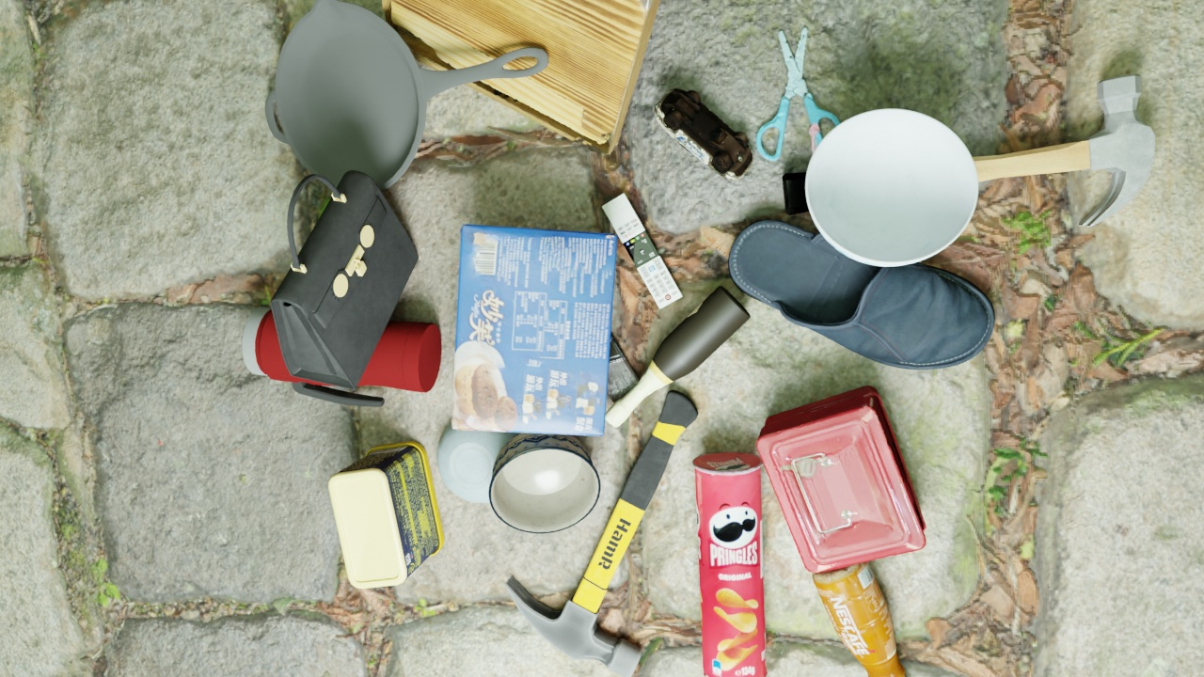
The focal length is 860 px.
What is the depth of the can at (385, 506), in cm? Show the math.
Edge pixels: (372, 448), (401, 583)
Real span ≈ 15.3 cm
Apparent span = √((401 − 372)² + (583 − 448)²) = 138 px
Depth = focal length × real span ÷ apparent span = 860 × 15.3 ÷ 138 = 95.3 cm
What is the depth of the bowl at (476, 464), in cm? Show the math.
Edge pixels: (494, 432), (468, 502)
Real span ≈ 8.3 cm
Apparent span = √((494 − 468)² + (502 − 432)²) = 75 px
Depth = focal length × real span ÷ apparent span = 860 × 8.3 ÷ 75 = 95.2 cm
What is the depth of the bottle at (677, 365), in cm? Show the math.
Edge pixels: (607, 423), (736, 300)
Real span ≈ 18.6 cm
Apparent span = √((736 − 607)² + (423 − 300)²) = 178 px
Depth = focal length × real span ÷ apparent span = 860 × 18.6 ÷ 178 = 89.9 cm
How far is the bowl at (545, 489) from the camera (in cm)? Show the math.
Edge pixels: (490, 485), (600, 485)
Real span ≈ 11.7 cm
Apparent span = 600 − 490 = 110 px
Depth = focal length × real span ÷ apparent span = 860 × 11.7 ÷ 110 = 91.5 cm
